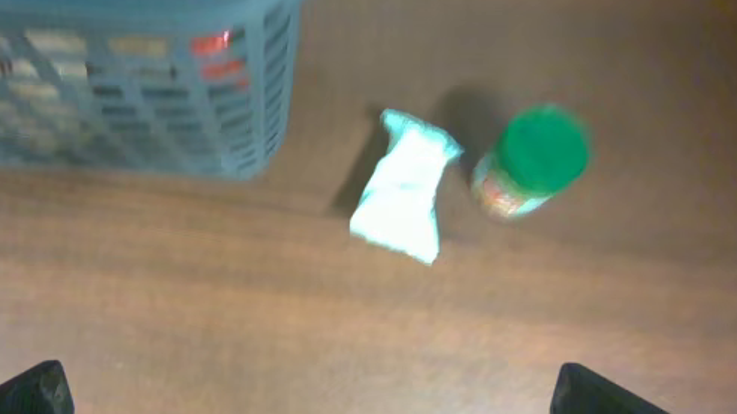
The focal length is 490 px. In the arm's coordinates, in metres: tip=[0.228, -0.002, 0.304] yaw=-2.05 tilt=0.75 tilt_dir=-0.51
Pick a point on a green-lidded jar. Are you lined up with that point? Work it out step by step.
Green-lidded jar: pixel (537, 159)
Going straight down, the gripper lands at: (305, 377)
Error right in the picture ≈ 0.173 m
Error up in the picture ≈ 0.155 m
Picture right, in the arm's axes = (cos(yaw), sin(yaw)) = (cos(-2.05), sin(-2.05)) = (-0.461, -0.887)
Picture up, in the arm's axes = (-sin(yaw), cos(yaw)) = (0.887, -0.461)
Move = error right * picture right + error up * picture up = 0.173 * (-0.461, -0.887) + 0.155 * (0.887, -0.461) = (0.058, -0.225) m
Target = tip + move = (0.228, -0.002) + (0.058, -0.225) = (0.286, -0.227) m
Distance to move = sqrt(0.058^2 + (-0.225)^2) = 0.232 m
Lined up (within 0.02 m)? 0.232 >= 0.02, so no
